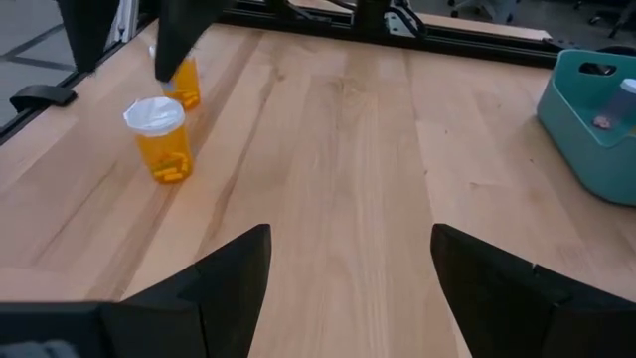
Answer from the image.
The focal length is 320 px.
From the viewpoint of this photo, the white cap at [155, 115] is 25.9 cm away.
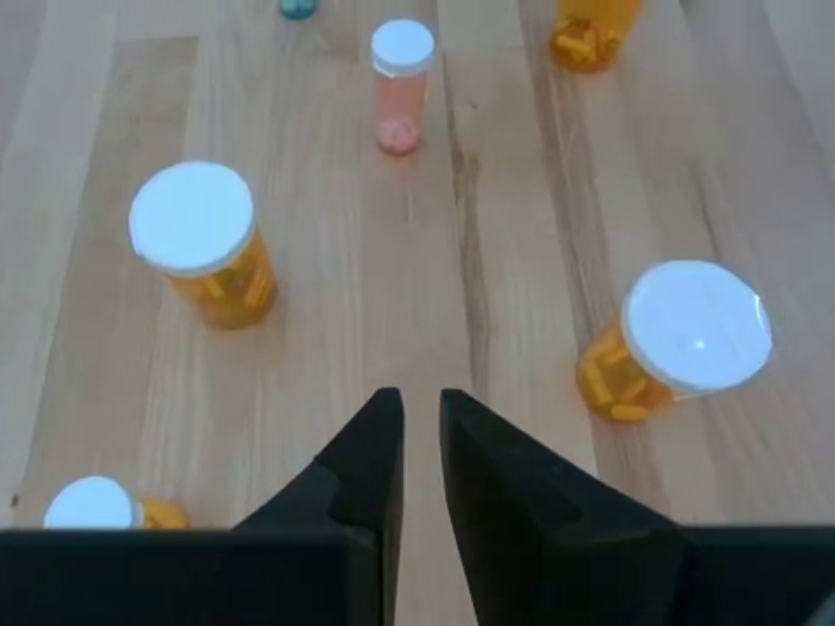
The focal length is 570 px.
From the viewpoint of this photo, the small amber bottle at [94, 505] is 16.6 cm away.
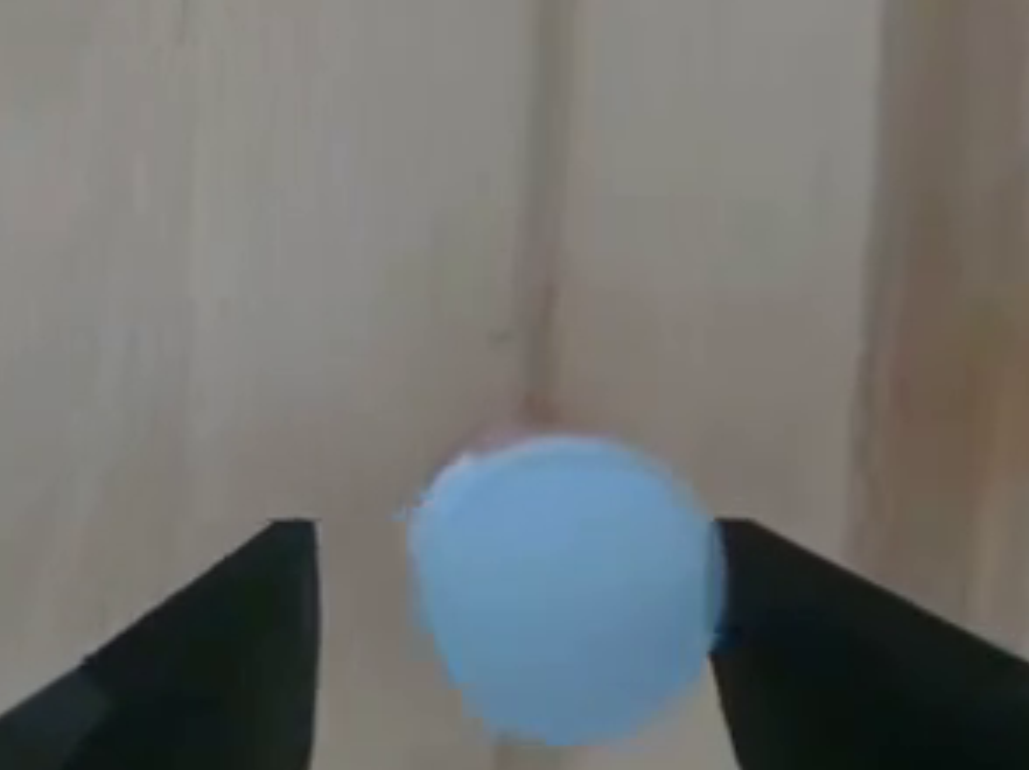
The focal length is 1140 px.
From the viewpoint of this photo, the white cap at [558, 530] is 9.7 cm away.
